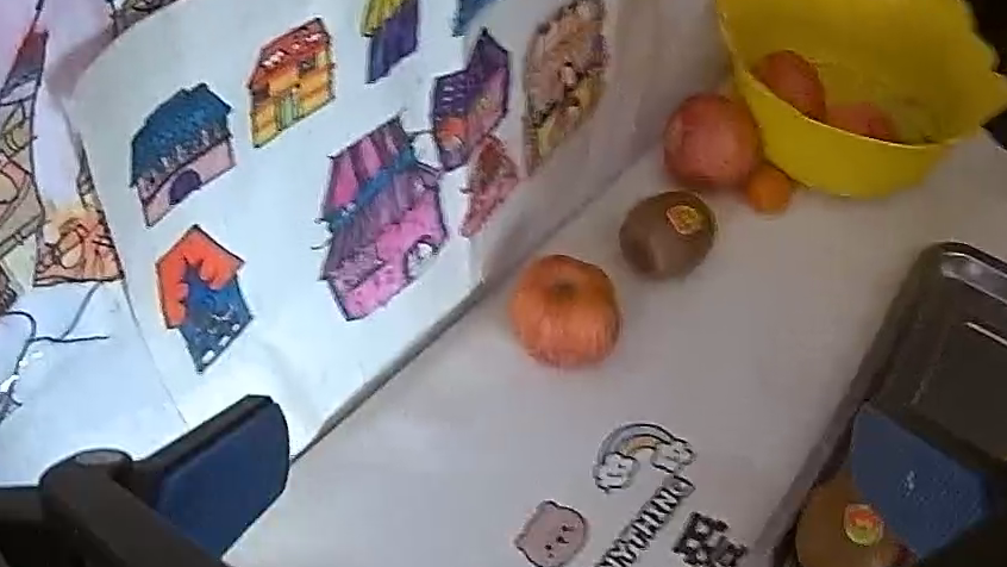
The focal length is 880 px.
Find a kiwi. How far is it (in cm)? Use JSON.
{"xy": [667, 232], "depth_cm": 54.8}
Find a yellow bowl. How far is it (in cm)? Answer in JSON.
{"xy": [892, 45], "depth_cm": 67.2}
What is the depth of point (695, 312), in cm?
55.9
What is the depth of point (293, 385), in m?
0.42
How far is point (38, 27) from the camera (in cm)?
22.6
